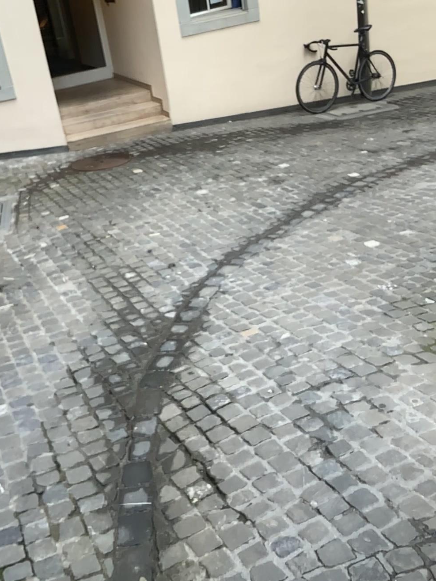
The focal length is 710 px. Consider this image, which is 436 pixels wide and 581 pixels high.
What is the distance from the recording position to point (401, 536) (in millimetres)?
2172

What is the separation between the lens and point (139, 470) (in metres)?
2.73

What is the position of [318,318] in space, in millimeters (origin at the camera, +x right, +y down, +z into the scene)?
(518, 142, 3704)

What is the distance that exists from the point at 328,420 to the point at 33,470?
1.17 metres

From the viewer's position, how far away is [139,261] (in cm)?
488

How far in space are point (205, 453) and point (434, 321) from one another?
4.75 ft

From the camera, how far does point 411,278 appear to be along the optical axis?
412cm

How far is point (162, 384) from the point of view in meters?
3.32

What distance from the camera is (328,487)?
2.44m

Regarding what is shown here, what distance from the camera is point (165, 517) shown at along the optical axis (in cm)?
246

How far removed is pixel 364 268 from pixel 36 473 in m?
2.37

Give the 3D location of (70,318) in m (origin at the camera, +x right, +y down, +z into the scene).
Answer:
(-0.86, 0.16, 4.14)

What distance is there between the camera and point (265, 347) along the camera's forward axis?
3472mm

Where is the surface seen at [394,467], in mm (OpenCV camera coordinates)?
(600, 599, 2477)

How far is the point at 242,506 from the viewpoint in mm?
2429
